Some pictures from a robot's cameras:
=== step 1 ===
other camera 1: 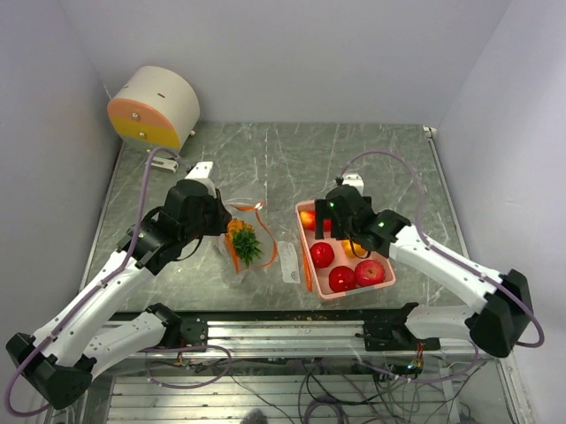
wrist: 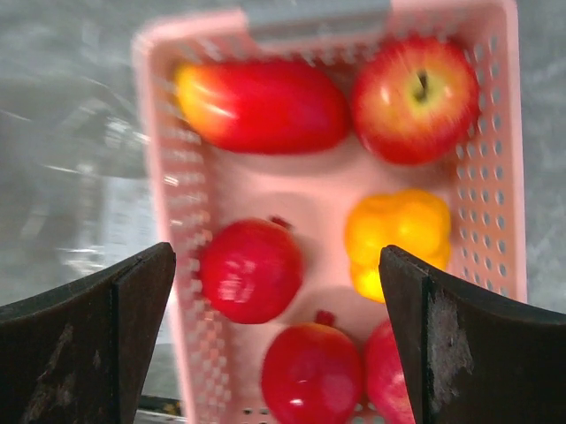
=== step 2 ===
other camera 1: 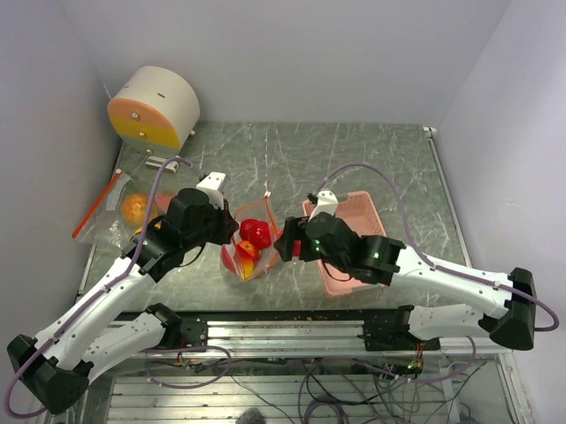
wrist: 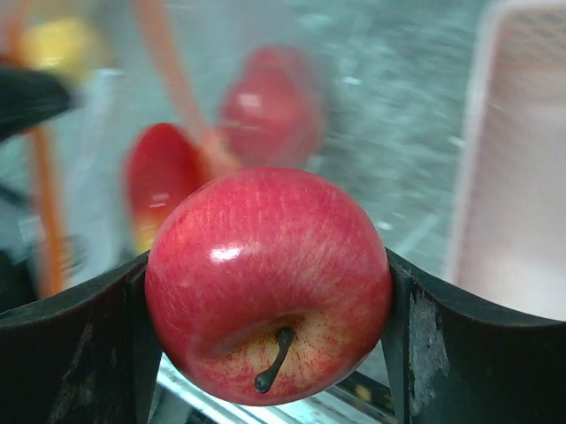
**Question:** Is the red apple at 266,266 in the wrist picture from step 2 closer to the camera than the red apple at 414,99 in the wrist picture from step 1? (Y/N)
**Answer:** Y

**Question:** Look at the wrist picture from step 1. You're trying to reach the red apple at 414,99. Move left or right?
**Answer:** Right

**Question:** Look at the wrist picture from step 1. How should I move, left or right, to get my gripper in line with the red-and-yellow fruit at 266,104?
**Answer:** Left

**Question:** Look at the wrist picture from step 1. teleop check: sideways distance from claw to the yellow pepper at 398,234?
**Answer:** Right: 65 mm

